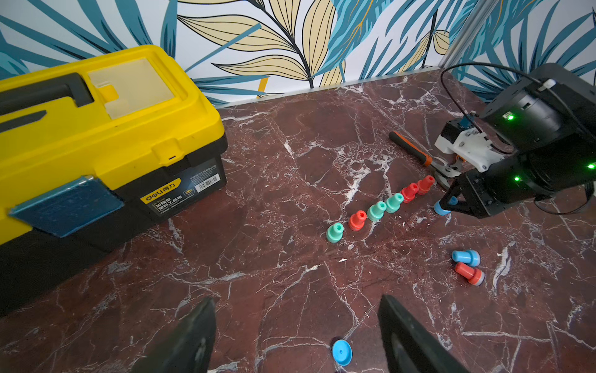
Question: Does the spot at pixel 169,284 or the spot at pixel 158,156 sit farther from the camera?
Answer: spot at pixel 169,284

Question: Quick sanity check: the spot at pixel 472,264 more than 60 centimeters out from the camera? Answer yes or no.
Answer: no

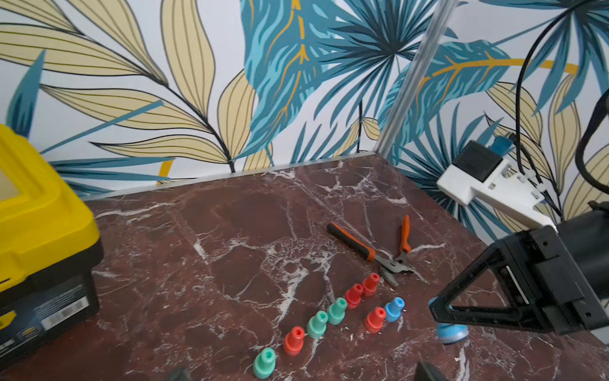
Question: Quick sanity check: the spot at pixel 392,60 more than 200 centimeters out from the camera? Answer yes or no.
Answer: no

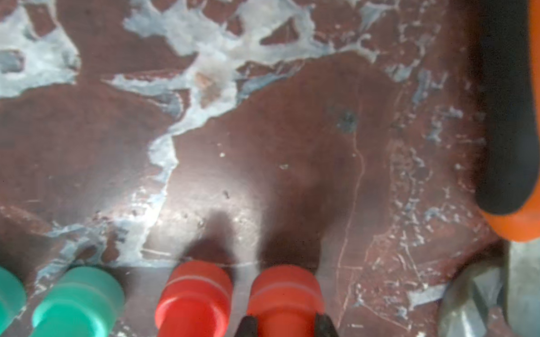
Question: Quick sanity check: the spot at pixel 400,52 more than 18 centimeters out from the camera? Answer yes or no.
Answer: no

